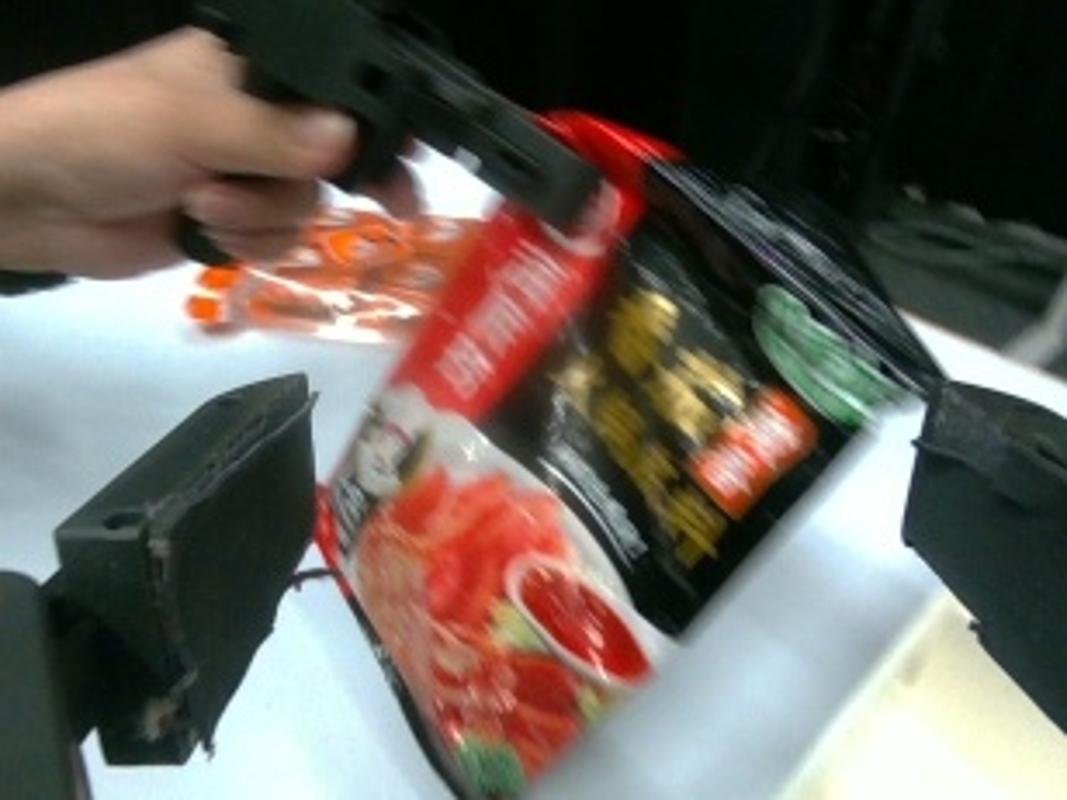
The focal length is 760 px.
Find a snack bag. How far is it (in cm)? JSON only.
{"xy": [656, 358], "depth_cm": 21.5}
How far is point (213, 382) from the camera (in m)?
0.423
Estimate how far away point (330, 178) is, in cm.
24.3
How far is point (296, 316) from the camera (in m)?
0.469
